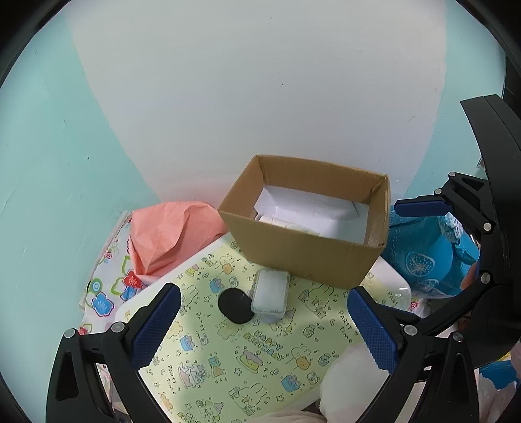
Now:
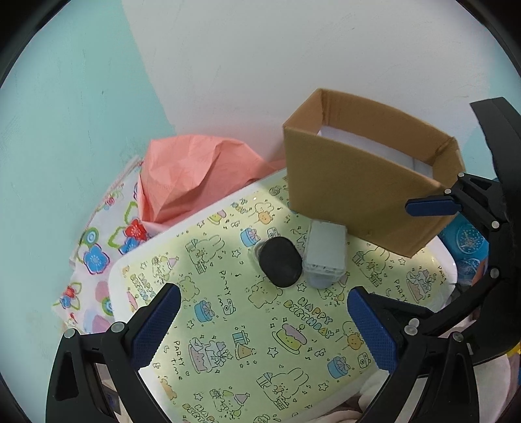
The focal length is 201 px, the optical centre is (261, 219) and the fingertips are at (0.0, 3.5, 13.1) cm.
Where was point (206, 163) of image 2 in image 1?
[178, 226]
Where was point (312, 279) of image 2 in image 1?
[263, 316]
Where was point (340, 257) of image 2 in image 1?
[281, 300]
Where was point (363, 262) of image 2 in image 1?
[308, 299]
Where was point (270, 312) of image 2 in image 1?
[234, 342]
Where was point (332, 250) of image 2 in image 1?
[275, 293]
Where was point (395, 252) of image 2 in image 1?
[339, 287]
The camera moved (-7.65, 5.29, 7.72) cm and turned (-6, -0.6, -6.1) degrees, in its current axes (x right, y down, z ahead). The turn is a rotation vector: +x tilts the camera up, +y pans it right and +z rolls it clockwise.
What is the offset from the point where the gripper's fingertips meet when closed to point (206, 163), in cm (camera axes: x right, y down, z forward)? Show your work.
Same point in image 1: (178, 226)
Lens distortion: too large to triangulate
Depth ~ 33.3 cm
Right of the camera ~ -9.6 cm
Down from the camera ~ -9.7 cm
Offset = (right, down, depth) - fingertips = (-9.6, -9.7, 33.3) - (0.0, 3.5, 13.1) = (-9.6, -13.2, 20.2) cm
Between the fingers? no
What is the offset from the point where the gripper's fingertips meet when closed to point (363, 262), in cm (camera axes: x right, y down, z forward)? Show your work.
Same point in image 1: (308, 299)
Lens distortion: too large to triangulate
Depth ~ 26.8 cm
Right of the camera ~ 15.2 cm
Down from the camera ~ 6.5 cm
Offset = (right, down, depth) - fingertips = (15.2, 6.5, 26.8) - (0.0, 3.5, 13.1) = (15.2, 3.0, 13.7) cm
Between the fingers? no
